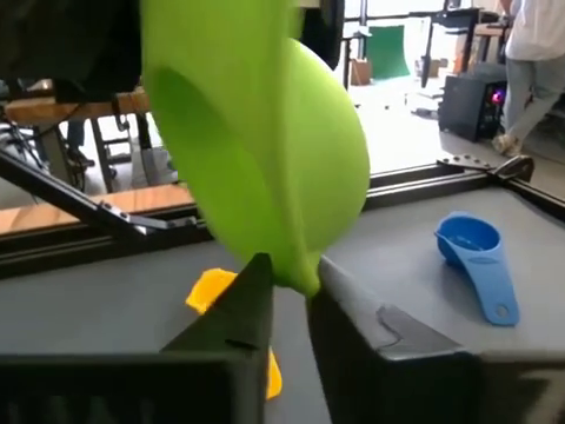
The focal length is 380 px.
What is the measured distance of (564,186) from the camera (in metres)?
2.685

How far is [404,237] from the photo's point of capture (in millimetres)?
474

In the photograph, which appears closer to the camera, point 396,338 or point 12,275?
point 396,338

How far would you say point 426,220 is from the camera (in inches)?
20.13

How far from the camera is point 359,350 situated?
0.068 meters

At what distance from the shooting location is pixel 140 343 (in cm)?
32.1

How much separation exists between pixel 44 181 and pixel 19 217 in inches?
7.34

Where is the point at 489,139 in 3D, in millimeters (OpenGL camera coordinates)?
(1829, 644, -3533)

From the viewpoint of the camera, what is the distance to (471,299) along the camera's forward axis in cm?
36.7

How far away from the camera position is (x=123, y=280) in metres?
0.402

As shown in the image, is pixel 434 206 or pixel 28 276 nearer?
pixel 28 276

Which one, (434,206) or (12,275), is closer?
(12,275)

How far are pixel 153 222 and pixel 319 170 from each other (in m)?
0.405

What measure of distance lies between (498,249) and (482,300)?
73 mm

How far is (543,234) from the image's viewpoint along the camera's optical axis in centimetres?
47.2

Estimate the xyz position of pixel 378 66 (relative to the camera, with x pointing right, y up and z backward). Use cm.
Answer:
(100.3, 153.1, -412.9)

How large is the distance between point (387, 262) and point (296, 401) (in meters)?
0.199
